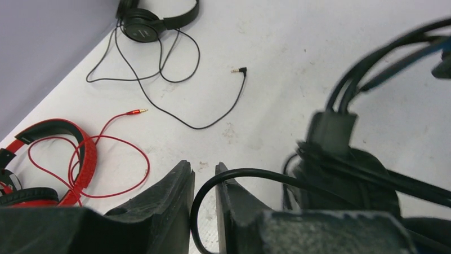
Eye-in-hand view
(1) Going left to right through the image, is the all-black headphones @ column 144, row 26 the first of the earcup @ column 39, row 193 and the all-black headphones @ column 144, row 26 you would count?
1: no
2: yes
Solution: 1
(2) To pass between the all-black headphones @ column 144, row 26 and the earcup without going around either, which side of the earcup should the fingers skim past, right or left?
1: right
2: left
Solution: 1
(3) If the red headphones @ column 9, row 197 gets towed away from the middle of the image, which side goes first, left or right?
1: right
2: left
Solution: 2
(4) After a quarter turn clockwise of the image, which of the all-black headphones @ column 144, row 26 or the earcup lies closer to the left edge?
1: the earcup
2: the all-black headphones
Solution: 1
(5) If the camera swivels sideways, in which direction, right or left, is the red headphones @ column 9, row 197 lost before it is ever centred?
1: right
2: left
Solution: 1
